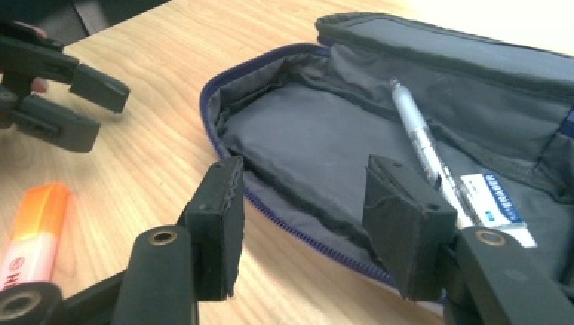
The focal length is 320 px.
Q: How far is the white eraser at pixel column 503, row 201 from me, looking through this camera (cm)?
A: By my estimate, the white eraser at pixel column 503, row 201 is 16.0 cm from the camera.
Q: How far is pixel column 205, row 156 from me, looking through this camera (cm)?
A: By my estimate, pixel column 205, row 156 is 22.6 cm from the camera.
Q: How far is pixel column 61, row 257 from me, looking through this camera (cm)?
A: By my estimate, pixel column 61, row 257 is 18.4 cm from the camera.
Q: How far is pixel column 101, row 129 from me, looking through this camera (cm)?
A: By my estimate, pixel column 101, row 129 is 25.9 cm from the camera.
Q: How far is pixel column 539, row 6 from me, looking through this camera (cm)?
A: By my estimate, pixel column 539, row 6 is 31.5 cm from the camera.
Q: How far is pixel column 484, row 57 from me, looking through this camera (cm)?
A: By my estimate, pixel column 484, row 57 is 20.8 cm from the camera.
